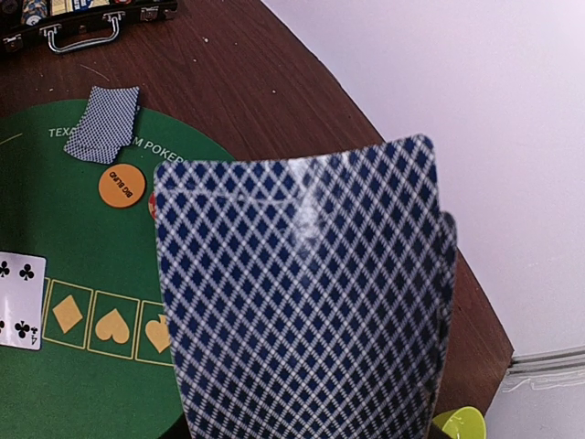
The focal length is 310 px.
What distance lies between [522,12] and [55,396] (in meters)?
0.638

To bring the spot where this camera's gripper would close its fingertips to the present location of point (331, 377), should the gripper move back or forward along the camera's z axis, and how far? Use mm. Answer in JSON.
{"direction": "back", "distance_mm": 35}

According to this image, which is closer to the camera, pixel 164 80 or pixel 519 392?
pixel 164 80

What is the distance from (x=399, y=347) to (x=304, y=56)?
0.526 metres

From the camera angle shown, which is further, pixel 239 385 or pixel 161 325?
pixel 161 325

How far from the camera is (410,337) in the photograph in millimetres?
56

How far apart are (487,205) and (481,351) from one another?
23.6 centimetres

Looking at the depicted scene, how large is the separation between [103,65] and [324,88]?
0.335 m

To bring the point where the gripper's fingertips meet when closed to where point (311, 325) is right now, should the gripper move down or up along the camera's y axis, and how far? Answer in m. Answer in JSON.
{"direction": "up", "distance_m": 0.034}

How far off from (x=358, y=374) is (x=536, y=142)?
42.3 cm

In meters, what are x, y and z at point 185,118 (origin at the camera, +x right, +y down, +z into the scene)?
(-0.133, -0.117, 0.342)

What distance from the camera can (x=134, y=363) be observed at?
0.741 feet

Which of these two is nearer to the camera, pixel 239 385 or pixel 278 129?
pixel 239 385

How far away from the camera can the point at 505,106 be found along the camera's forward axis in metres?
0.330

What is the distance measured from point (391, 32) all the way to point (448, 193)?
10.41 inches

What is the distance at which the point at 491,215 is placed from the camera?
16.20 inches

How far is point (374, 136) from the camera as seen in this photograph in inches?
18.82

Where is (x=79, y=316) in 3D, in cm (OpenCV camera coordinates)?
(-19.2, 8.8, 21.8)

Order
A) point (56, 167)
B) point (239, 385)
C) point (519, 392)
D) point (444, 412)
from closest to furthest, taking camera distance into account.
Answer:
1. point (239, 385)
2. point (56, 167)
3. point (444, 412)
4. point (519, 392)

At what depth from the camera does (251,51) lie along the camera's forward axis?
437 mm

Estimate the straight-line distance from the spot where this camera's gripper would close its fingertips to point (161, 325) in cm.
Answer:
20.5

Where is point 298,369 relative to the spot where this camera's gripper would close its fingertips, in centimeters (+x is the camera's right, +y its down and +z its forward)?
(-0.1, -2.4, -3.5)

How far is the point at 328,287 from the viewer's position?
0.058 meters

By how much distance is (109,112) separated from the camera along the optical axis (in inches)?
11.63

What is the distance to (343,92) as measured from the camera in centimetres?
48.8

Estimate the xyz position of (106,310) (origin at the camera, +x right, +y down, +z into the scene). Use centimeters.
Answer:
(-16.9, 8.3, 23.2)

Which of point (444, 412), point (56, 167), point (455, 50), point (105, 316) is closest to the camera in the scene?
point (105, 316)
